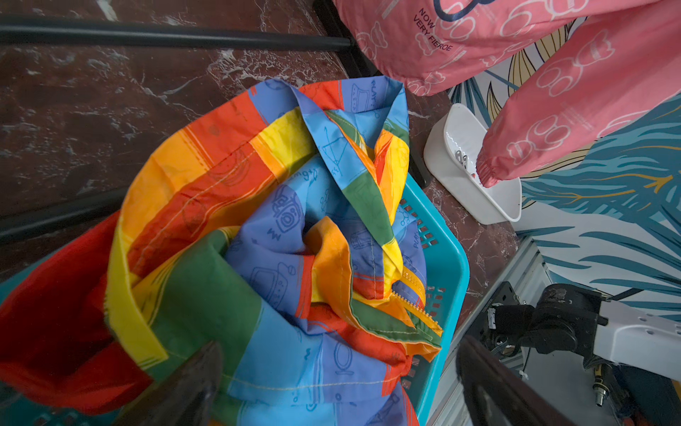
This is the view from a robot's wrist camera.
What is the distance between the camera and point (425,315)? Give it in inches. 9.3 inches
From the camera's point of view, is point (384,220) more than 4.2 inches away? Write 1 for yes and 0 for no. 1
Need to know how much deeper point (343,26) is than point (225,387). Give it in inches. 12.3 inches
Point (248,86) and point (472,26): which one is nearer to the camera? point (472,26)
